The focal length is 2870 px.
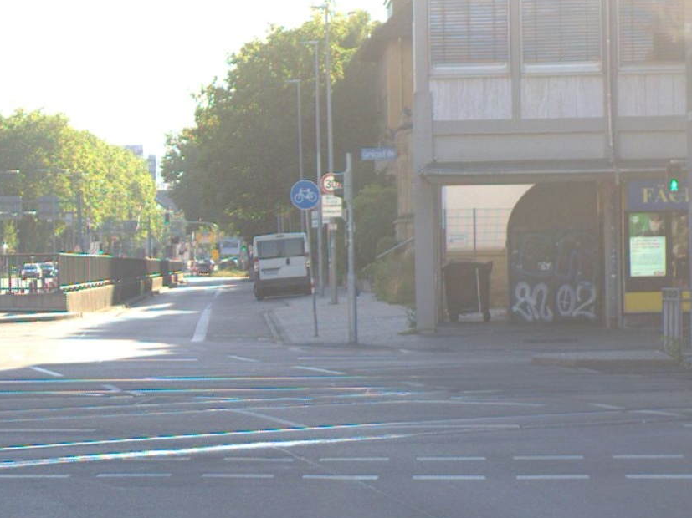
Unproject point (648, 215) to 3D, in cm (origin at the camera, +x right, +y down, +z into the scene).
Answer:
(578, -82, 5512)

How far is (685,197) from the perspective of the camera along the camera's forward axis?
53592mm

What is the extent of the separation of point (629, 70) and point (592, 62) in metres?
3.47

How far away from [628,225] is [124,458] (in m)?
39.4

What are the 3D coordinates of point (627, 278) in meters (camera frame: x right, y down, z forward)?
(5.80, 0.41, 59.28)

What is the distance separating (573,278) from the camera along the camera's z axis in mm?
58549

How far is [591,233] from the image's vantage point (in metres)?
58.4

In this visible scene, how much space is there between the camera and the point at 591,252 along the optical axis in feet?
192

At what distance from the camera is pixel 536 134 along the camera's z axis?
182ft

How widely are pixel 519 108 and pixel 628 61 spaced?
2.26 metres

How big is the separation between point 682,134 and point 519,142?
10.2ft

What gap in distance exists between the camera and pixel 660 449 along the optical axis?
2109 centimetres

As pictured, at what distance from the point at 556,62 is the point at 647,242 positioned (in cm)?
386

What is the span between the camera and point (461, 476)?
19013 mm

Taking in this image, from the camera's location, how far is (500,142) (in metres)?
55.4

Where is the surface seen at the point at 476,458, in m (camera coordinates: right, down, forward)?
(0.93, 1.41, 20.47)

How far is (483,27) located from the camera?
5536 centimetres
